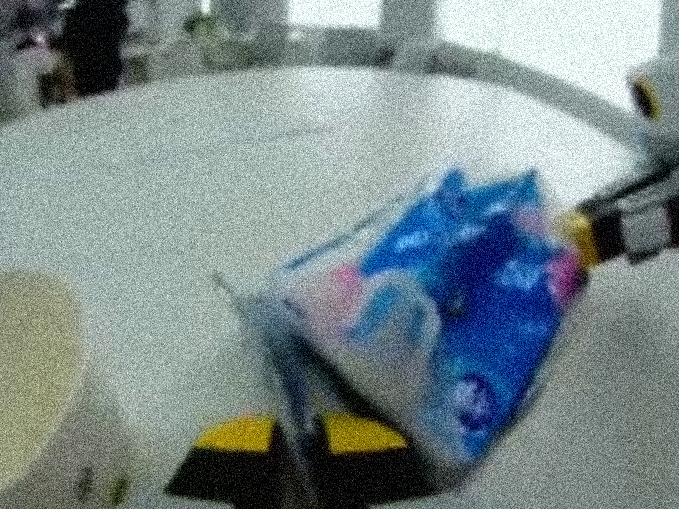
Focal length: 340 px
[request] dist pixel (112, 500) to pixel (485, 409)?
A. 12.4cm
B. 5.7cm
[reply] A
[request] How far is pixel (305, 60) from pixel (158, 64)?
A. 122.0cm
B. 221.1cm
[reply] A
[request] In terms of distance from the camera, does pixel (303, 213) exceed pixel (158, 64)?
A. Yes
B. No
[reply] B
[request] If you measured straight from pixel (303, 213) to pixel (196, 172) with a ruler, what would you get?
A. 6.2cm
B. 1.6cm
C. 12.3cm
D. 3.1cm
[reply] C
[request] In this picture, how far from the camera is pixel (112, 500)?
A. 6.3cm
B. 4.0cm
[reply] A
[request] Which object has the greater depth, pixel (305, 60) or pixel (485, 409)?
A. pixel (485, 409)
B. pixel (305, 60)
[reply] B
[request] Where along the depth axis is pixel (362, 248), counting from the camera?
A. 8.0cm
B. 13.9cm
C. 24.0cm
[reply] B
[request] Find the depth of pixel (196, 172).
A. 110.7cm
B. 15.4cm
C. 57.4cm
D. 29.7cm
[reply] D
